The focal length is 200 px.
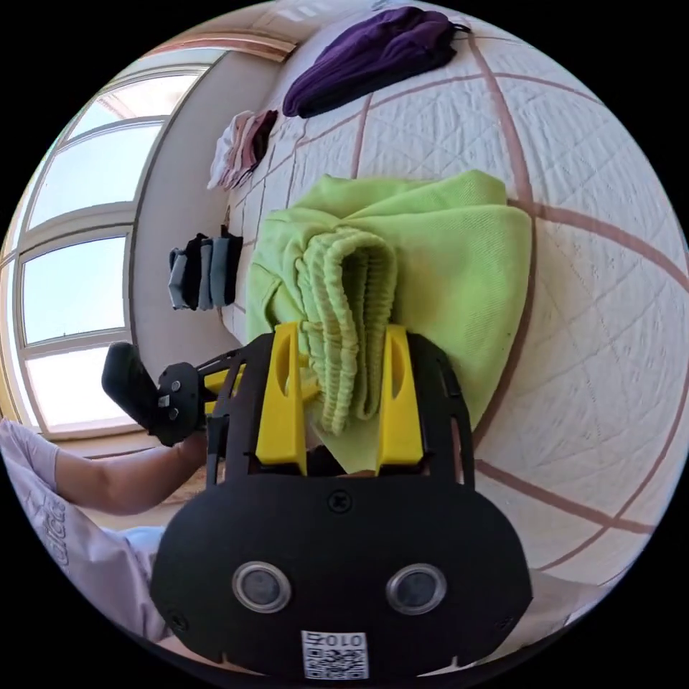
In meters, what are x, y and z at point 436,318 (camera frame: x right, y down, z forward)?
(0.046, -0.017, 0.094)

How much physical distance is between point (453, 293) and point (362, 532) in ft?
0.323

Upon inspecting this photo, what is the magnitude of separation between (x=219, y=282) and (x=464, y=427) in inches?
22.42

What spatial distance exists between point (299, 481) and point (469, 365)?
84mm

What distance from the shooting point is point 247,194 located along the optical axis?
40.9cm

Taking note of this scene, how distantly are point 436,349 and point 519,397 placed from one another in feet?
0.184

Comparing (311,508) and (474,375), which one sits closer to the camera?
(311,508)

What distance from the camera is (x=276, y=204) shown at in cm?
27.2

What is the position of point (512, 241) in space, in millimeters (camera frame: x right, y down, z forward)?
(67, -44, 56)

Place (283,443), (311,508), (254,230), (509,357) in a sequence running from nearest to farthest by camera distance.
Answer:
1. (311,508)
2. (283,443)
3. (509,357)
4. (254,230)

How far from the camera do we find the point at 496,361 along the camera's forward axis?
75mm

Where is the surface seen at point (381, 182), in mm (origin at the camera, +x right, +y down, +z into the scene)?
(25, -116, 107)

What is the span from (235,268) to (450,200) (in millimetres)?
530

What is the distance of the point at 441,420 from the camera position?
0.070 m

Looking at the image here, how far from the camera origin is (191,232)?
1.984ft

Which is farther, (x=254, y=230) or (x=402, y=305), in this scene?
(x=254, y=230)

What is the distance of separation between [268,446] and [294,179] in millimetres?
331

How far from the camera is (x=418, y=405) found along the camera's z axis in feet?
0.246

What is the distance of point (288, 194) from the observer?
0.790ft

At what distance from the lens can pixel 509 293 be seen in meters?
0.064

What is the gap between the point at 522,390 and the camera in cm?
8.1

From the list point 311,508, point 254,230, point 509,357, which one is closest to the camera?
point 311,508

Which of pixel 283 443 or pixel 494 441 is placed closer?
pixel 283 443
